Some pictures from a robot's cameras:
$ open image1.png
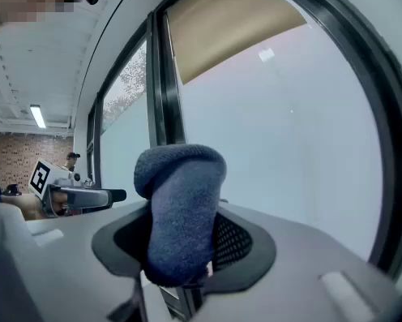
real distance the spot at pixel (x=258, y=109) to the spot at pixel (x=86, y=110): 333.8cm
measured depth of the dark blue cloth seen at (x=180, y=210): 7.7cm
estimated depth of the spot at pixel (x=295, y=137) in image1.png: 30.8cm
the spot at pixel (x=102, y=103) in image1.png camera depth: 154.2cm
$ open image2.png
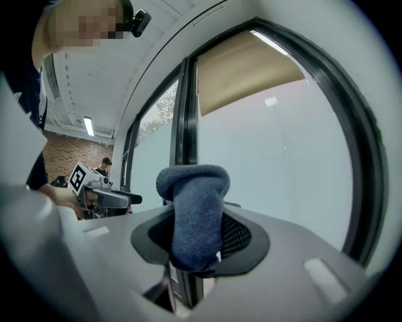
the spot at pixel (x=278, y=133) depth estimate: 28.9cm
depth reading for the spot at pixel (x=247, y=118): 37.5cm
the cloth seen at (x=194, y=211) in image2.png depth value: 7.2cm
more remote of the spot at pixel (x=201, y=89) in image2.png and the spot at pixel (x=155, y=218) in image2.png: the spot at pixel (x=201, y=89) in image2.png
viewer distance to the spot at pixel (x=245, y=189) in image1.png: 40.4cm
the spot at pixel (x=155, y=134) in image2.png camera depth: 106.5cm
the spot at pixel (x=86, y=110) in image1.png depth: 192.1cm
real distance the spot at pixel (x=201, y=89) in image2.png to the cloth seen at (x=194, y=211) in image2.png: 71.5cm
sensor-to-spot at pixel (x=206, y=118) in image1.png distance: 46.2cm
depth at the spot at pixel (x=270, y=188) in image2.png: 28.1cm
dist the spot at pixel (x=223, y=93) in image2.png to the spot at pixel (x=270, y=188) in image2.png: 50.3cm
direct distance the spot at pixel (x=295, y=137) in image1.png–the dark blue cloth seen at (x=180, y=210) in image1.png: 37.7cm
